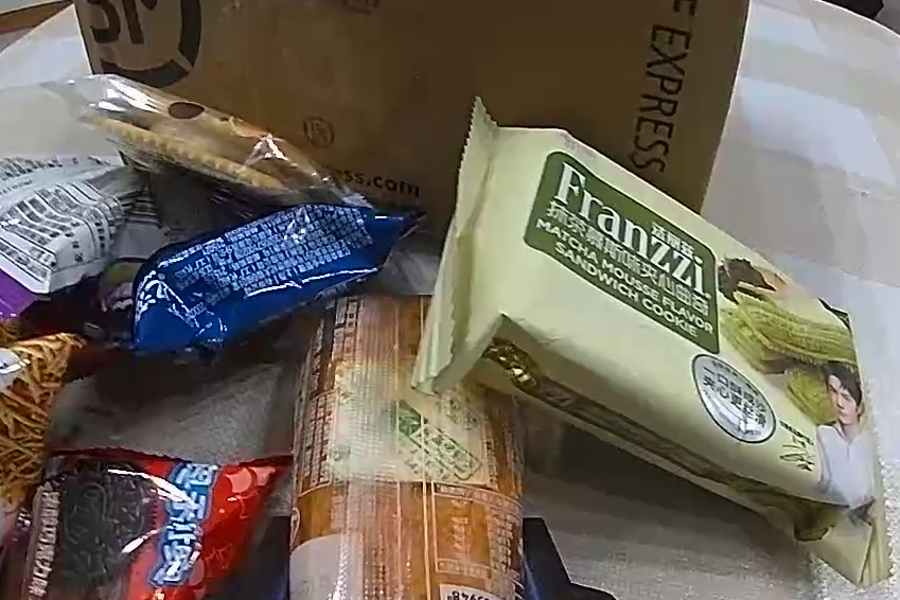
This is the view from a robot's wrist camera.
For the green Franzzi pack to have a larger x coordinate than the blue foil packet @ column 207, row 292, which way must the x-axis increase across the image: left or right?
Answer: right
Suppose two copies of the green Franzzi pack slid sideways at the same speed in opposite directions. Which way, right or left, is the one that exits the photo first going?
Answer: right
